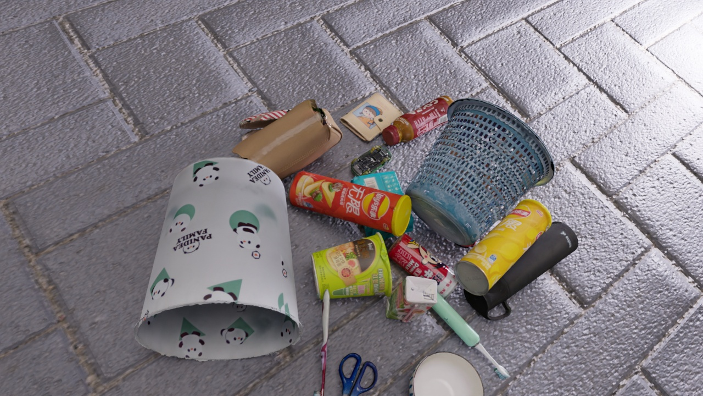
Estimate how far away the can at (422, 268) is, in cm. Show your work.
Edges: (393, 242), (454, 290)
True span across the line of sight ~ 14.0 cm
Apparent span = sqrt((454 - 393)**2 + (290 - 242)**2) = 78 px
Focal length ~ 500 px
Distance from the camera = focal length * true span / apparent span = 500 * 14.0 / 78 = 89.7 cm
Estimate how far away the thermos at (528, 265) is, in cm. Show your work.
Edges: (475, 310), (575, 234)
True span across the line of sight ~ 23.6 cm
Apparent span = sqrt((575 - 475)**2 + (310 - 234)**2) = 126 px
Distance from the camera = focal length * true span / apparent span = 500 * 23.6 / 126 = 93.7 cm
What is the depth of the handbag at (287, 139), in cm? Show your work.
Edges: (244, 158), (326, 109)
True span across the line of sight ~ 17.2 cm
Apparent span = sqrt((326 - 244)**2 + (158 - 109)**2) = 96 px
Distance from the camera = focal length * true span / apparent span = 500 * 17.2 / 96 = 89.6 cm
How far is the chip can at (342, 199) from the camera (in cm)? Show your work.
Edges: (290, 187), (409, 217)
True span across the line of sight ~ 21.8 cm
Apparent span = sqrt((409 - 290)**2 + (217 - 187)**2) = 123 px
Distance from the camera = focal length * true span / apparent span = 500 * 21.8 / 123 = 88.6 cm
